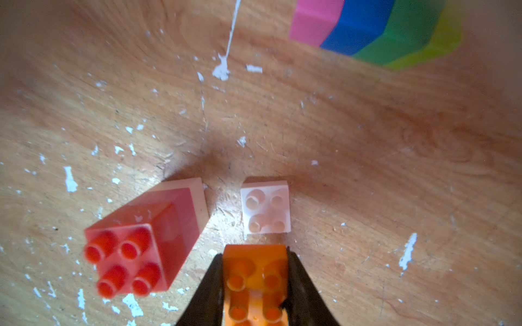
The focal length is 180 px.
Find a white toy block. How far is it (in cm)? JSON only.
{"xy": [265, 209], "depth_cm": 12.7}
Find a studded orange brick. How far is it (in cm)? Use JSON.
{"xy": [256, 284], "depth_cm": 8.6}
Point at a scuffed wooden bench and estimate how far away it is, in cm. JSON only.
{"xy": [367, 169], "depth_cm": 12.2}
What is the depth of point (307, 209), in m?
0.131
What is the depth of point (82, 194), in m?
0.143
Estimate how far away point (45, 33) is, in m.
0.122
